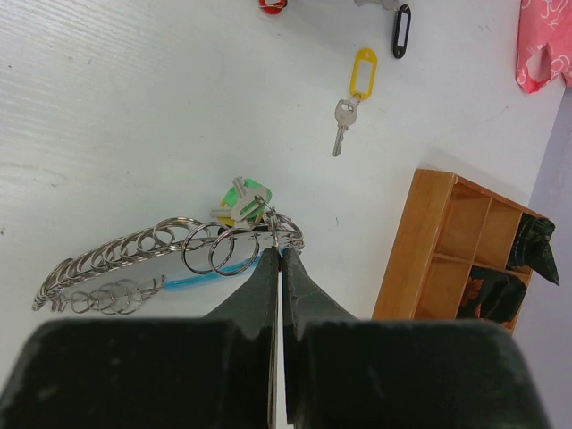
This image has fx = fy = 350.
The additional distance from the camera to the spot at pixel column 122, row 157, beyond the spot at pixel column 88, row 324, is 20.6 centimetres.
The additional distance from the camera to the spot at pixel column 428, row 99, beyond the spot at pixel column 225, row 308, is 30.3 centimetres.
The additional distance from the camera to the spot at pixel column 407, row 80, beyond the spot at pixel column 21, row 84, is 16.1 centimetres.
